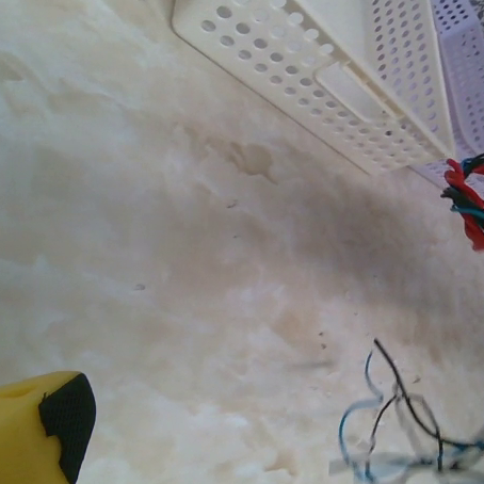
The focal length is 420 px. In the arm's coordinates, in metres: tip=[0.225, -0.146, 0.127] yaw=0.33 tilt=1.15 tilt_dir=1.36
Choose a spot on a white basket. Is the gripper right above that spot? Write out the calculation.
White basket: at (269, 33)
Where the gripper would land: (70, 410)
Gap right in the picture ≈ 0.044 m
Gap up in the picture ≈ 0.213 m
Picture right, in the arm's axes = (cos(yaw), sin(yaw)) = (cos(0.33), sin(0.33)) = (0.946, 0.324)
Picture up, in the arm's axes = (-sin(yaw), cos(yaw)) = (-0.324, 0.946)
Move = gap right * picture right + gap up * picture up = 0.044 * (0.946, 0.324) + 0.213 * (-0.324, 0.946) = (-0.027, 0.216) m
Goal = tip + move = (0.225, -0.146) + (-0.027, 0.216) = (0.198, 0.070) m
Distance to move = sqrt((-0.027)^2 + 0.216^2) = 0.218 m
Lined up (within 0.02 m)? 0.218 >= 0.02, so no
